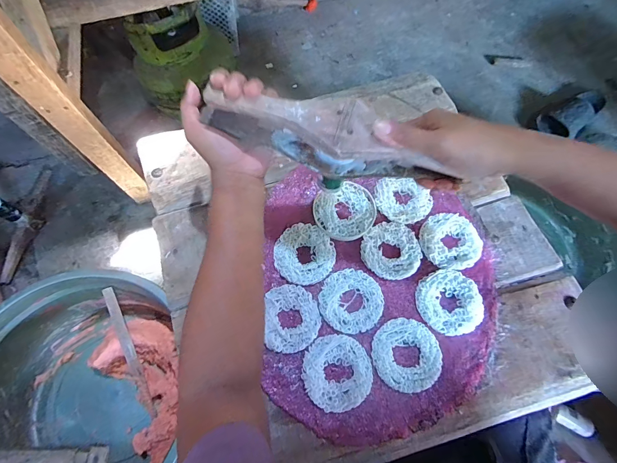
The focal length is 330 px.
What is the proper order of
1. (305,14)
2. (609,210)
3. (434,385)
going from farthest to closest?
1. (305,14)
2. (434,385)
3. (609,210)

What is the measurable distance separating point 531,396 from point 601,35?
1321 mm

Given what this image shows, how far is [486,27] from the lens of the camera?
1.12m

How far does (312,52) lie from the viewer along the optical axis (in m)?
1.10

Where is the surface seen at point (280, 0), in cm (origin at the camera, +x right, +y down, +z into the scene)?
(-9.7, -80.7, 114.2)

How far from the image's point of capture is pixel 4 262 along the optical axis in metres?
0.78

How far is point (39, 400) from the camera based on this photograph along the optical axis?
660 mm

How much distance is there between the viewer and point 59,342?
2.319 ft

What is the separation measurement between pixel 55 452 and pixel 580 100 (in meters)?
1.32

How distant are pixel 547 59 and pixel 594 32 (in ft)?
0.74

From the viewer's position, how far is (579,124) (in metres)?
0.87

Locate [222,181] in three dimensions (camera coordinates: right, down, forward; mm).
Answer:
(-90, -52, 344)

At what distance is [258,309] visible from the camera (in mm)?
342

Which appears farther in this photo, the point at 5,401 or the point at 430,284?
the point at 5,401

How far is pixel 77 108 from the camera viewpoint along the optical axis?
574mm

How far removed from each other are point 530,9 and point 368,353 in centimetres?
140.4

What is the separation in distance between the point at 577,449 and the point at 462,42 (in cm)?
112.9

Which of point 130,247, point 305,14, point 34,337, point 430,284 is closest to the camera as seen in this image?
point 430,284

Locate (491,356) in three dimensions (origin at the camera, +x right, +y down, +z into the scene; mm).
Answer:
(219, 150, 392)

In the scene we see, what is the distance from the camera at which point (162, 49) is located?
30.08 inches

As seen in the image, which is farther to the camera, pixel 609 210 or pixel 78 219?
pixel 78 219

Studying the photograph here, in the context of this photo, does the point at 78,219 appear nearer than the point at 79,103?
No

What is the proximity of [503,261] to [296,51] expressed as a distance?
96.6cm
